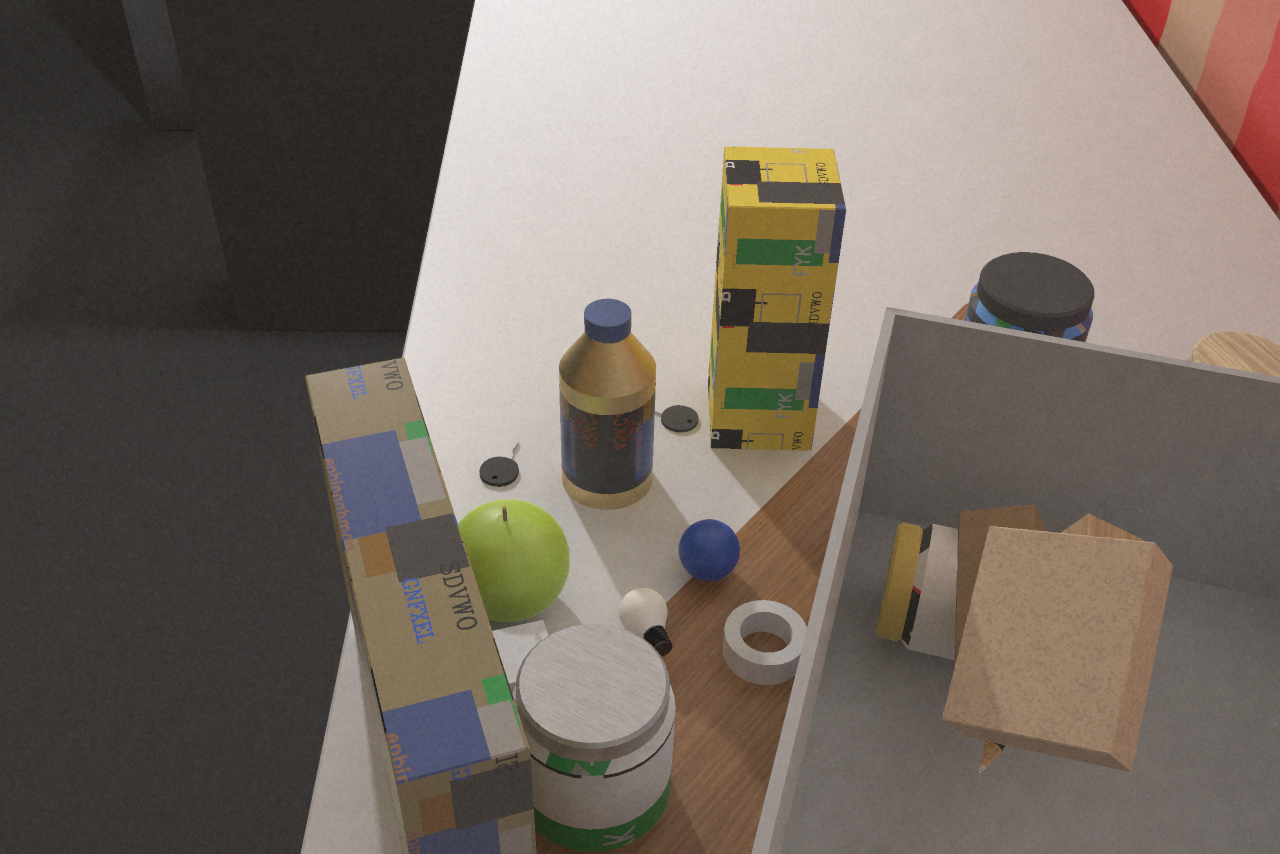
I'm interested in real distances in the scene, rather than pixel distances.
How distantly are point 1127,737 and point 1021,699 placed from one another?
5.0cm

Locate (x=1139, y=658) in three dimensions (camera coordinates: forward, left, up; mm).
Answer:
(610, -237, -110)

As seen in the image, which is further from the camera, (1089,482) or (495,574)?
(1089,482)

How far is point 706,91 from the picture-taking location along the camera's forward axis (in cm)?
135.7

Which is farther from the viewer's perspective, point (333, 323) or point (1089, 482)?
point (333, 323)

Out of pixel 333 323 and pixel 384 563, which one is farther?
pixel 333 323

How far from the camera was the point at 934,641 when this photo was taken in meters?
0.753

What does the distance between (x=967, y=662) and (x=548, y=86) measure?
896 mm

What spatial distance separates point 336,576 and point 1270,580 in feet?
4.021

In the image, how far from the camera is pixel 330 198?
77.73 inches

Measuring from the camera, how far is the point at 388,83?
6.072ft

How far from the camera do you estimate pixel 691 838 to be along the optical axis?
0.697 meters

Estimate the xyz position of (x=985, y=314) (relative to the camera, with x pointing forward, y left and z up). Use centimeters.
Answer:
(88.0, -23.6, 7.7)

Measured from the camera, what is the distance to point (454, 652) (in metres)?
0.534

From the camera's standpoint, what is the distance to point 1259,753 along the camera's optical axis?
74.1cm

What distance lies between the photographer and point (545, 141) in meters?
1.270

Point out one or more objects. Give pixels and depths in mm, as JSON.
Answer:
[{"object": "box", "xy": [773, 295], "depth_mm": 844}]

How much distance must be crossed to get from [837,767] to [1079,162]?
0.765 metres
